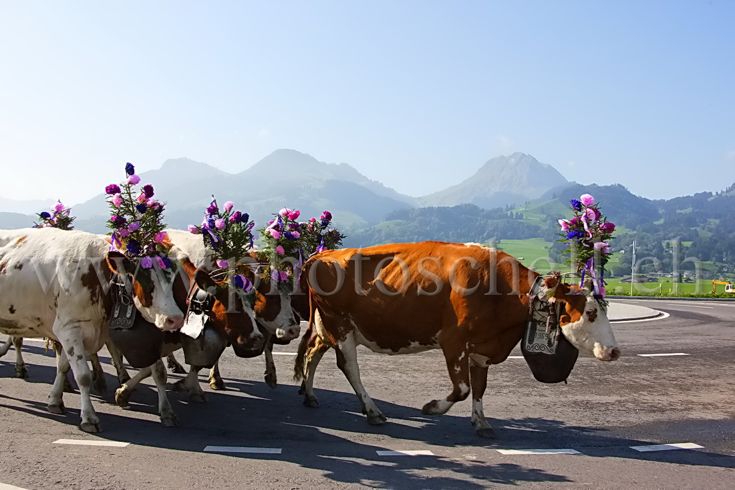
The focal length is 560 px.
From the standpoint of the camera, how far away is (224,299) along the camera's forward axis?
24.2ft

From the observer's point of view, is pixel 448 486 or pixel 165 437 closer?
pixel 448 486

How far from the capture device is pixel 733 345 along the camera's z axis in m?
14.2

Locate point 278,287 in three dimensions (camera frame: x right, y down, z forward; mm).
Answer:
(-1219, 575, 7664)

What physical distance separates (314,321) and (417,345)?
1736 millimetres

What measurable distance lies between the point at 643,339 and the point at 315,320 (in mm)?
10634

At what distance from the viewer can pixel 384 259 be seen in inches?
293

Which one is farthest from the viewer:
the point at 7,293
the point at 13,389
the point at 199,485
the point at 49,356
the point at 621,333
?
the point at 621,333

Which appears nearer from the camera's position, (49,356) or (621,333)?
(49,356)

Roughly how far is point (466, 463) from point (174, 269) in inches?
166

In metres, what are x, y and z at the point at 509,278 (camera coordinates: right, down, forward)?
(1.71, 0.40, 6.77)

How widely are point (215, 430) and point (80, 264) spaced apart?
264 centimetres

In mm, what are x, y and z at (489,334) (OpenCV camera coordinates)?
(1439, 1057, 6621)

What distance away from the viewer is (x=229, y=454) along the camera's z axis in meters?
5.76

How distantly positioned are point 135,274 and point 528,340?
479cm

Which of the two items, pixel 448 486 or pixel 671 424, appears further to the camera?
pixel 671 424

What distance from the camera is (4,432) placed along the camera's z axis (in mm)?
6355

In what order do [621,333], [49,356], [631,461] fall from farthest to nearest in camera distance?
[621,333], [49,356], [631,461]

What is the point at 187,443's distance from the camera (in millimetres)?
6145

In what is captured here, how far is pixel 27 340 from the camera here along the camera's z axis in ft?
43.8

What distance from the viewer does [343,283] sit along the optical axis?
746 centimetres

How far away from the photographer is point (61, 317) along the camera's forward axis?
6742 mm

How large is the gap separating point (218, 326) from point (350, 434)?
2250mm
